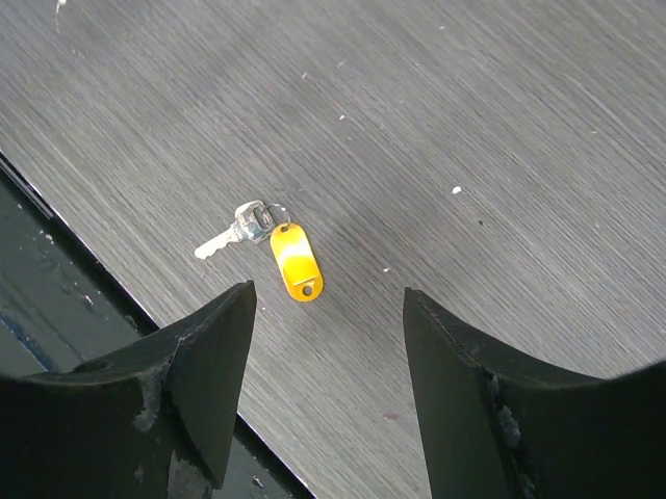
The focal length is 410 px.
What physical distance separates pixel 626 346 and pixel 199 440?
0.786 ft

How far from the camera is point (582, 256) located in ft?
0.754

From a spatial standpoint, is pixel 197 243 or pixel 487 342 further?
pixel 197 243

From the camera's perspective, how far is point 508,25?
23.2 cm

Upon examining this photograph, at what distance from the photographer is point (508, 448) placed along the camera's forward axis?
0.203ft

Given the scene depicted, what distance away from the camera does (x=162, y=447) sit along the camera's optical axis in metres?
0.072

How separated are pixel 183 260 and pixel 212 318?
15.7 cm

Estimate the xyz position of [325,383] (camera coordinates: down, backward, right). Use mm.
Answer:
(80, -244, -6)

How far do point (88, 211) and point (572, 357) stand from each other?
0.306 meters

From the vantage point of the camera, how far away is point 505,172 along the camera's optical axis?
233 mm

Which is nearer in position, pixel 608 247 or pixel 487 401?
pixel 487 401

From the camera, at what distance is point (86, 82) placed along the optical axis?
256mm

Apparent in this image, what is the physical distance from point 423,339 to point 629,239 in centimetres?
18.2

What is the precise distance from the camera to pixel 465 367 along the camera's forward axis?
80 millimetres

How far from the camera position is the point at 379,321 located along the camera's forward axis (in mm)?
241

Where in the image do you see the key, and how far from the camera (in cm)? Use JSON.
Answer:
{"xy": [237, 230], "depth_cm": 24.7}

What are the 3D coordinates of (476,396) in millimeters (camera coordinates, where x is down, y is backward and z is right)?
(27, -74, 26)

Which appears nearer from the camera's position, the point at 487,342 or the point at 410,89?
the point at 487,342
